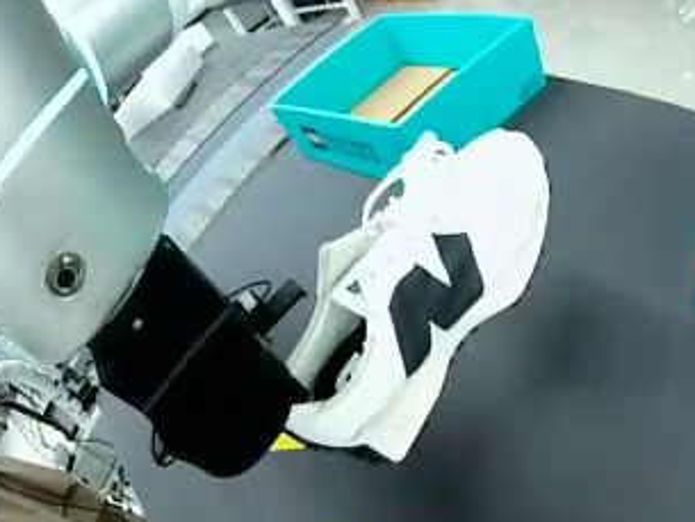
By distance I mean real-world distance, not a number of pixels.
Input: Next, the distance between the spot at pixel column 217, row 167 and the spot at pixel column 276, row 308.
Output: 125.0 cm
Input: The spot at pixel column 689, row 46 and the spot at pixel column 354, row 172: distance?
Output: 203.5 cm
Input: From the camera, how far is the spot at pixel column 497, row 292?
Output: 34.3 cm
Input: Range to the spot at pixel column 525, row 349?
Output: 47.6 cm
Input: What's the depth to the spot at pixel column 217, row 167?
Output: 143.4 cm
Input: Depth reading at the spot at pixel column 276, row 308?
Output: 28.4 cm
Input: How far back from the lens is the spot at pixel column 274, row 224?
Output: 86.4 cm
